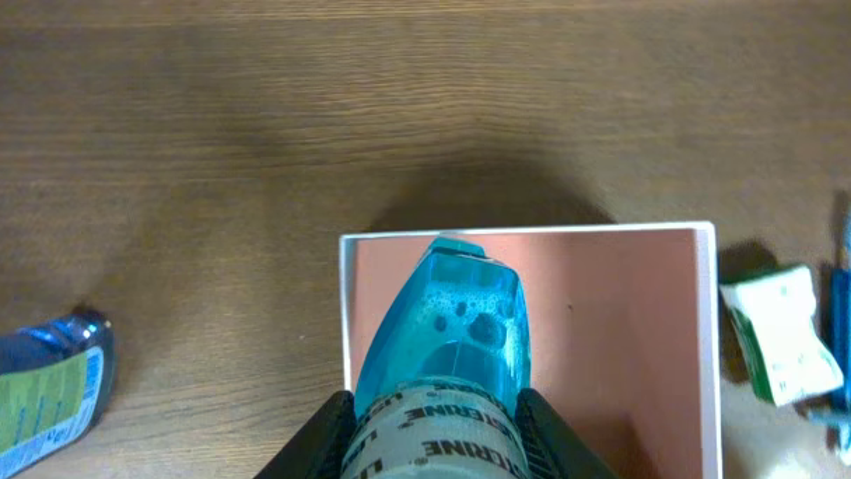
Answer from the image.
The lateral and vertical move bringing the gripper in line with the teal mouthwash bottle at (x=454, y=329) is 0.004 m right and 0.014 m up.
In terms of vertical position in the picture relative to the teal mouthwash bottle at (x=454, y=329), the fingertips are further down.
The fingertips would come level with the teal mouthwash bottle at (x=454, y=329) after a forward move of 0.010 m.
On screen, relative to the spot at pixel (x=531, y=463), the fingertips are higher.
